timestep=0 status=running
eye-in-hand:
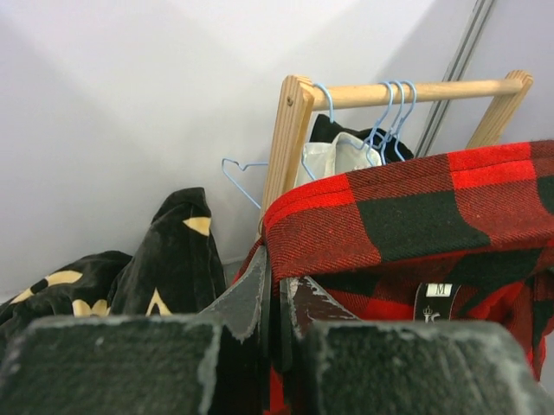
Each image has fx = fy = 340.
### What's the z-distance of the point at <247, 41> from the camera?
Close to 24.3 inches.

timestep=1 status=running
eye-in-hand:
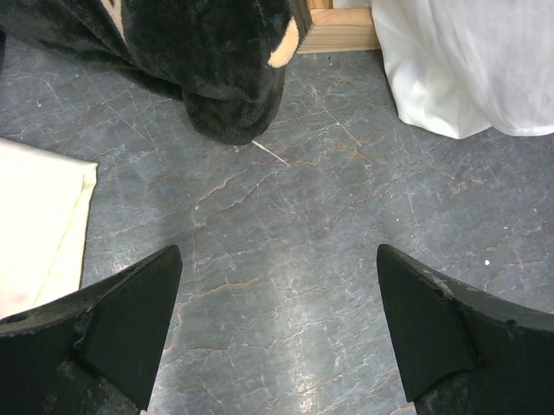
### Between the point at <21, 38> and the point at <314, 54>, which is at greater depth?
The point at <314, 54>, I'd say.

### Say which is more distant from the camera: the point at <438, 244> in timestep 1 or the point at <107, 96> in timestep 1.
It's the point at <438, 244> in timestep 1.

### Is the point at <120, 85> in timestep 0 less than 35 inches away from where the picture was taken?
yes

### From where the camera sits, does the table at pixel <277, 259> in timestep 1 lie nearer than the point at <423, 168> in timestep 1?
yes

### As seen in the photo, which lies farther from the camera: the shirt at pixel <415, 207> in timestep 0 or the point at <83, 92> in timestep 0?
The point at <83, 92> in timestep 0, by depth.

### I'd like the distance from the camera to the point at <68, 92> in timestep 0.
Depth: 22.0 inches.

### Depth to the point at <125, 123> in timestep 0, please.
That's 24.5 inches.

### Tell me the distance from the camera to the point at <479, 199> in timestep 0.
Roughly 4.8 inches from the viewpoint.

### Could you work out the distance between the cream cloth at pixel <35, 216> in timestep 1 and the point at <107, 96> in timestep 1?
I'd say 4.8 inches.

